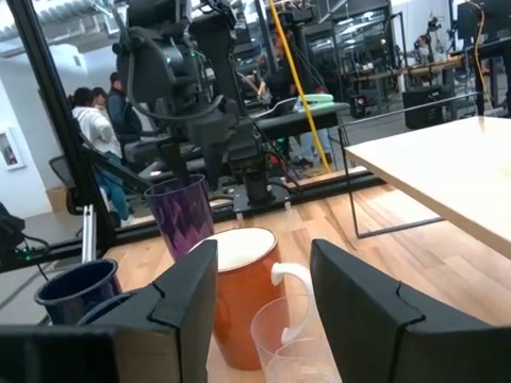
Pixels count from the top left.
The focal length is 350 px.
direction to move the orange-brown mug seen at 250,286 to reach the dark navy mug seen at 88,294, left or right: left
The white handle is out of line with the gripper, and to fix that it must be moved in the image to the left.
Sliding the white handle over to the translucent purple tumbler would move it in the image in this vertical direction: up.
